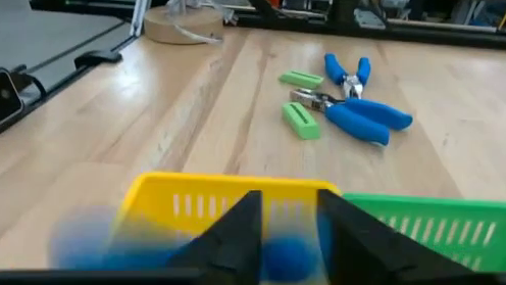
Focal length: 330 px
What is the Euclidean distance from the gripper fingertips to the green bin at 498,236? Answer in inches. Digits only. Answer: 6
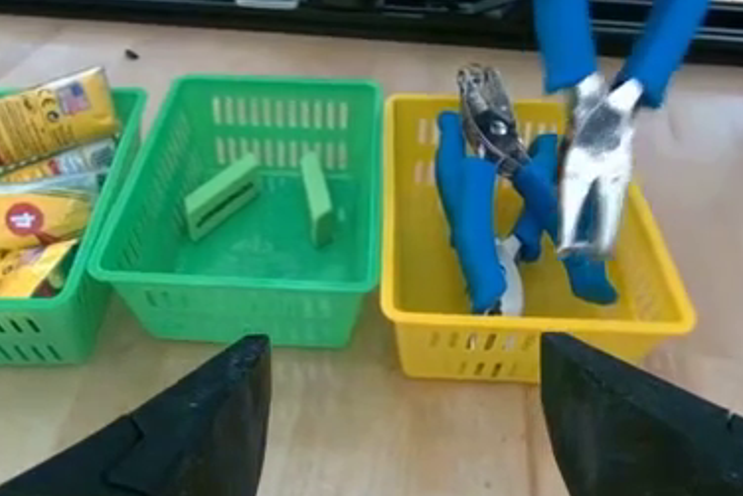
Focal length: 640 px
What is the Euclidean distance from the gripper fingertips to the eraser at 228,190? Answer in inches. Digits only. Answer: 10
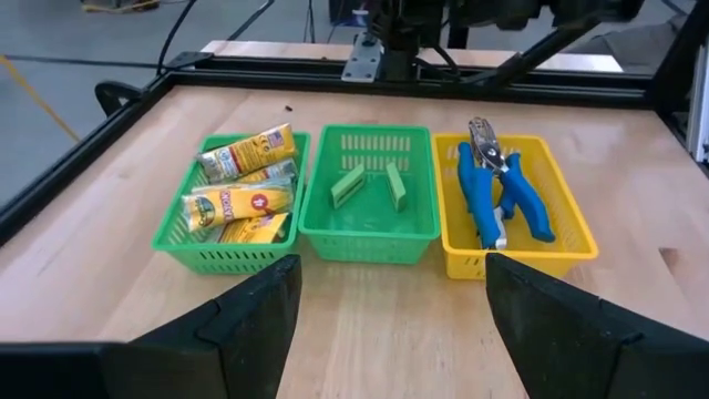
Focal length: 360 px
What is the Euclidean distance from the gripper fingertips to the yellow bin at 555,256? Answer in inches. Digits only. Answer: 8
